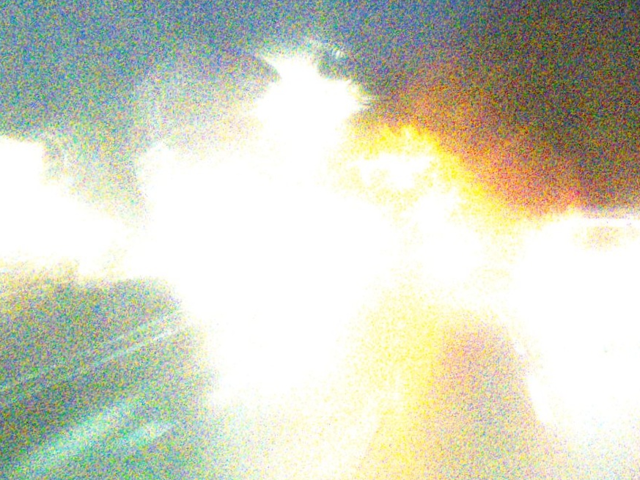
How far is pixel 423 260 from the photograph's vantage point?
44132 mm

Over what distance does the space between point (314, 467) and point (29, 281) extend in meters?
28.5

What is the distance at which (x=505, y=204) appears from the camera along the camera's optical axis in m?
16.1

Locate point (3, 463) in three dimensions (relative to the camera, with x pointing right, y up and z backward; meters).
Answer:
(-2.18, -1.49, -8.65)

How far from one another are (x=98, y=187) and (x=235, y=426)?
1765 inches

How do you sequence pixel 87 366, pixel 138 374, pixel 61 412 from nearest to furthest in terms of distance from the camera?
pixel 61 412
pixel 138 374
pixel 87 366

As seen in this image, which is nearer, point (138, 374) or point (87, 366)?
point (138, 374)

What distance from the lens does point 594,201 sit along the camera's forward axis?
629 inches

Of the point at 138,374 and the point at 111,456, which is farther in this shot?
the point at 138,374

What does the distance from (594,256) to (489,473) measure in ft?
28.2

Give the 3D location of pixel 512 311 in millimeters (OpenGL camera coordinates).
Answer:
(2626, -940, -16014)

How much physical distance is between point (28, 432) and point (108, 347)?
7.59m

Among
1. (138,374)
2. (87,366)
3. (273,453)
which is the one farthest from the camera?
(87,366)

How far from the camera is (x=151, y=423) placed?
992 centimetres

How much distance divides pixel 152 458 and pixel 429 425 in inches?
89.2

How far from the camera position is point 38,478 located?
25.5 feet

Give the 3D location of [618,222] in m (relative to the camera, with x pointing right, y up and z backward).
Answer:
(4.10, 0.23, -15.96)

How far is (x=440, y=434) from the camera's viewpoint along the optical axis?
9461 millimetres

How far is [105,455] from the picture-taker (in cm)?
874

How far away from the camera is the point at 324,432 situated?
9622 millimetres

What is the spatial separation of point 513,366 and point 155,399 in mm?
5844

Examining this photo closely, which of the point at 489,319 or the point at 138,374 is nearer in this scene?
the point at 138,374

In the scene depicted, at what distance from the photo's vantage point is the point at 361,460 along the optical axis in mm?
8357
